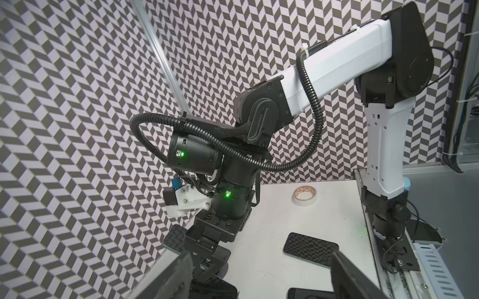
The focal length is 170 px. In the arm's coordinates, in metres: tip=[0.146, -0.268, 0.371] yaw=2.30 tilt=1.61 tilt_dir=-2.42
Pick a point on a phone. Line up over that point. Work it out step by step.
Phone: pixel (313, 249)
Going straight down, the gripper lands: below the image
Gap right in the image ≈ 0.054 m
Gap up in the image ≈ 0.267 m
Image right, in the arm's axes = (cos(yaw), sin(yaw)) = (cos(2.30), sin(2.30)) = (-0.666, 0.746)
Image up, in the arm's axes = (-sin(yaw), cos(yaw)) = (-0.746, -0.666)
Move = gap right × image right + gap up × image up = 0.054 × (-0.666, 0.746) + 0.267 × (-0.746, -0.666) = (-0.235, -0.138) m
Target = tip + move = (0.146, -0.268) + (-0.235, -0.138) = (-0.089, -0.406) m
Length of the move = √((-0.235)² + (-0.138)²) = 0.273 m
Lined up before moving (within 0.02 m)? 0.273 ≥ 0.02, so no
